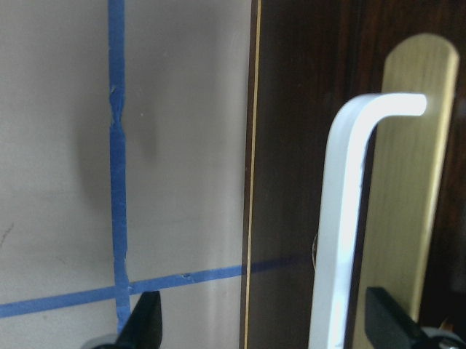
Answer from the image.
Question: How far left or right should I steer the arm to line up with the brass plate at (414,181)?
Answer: Maybe 2.1 inches to the right.

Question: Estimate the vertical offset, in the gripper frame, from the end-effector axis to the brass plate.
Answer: Approximately 2.3 inches up.

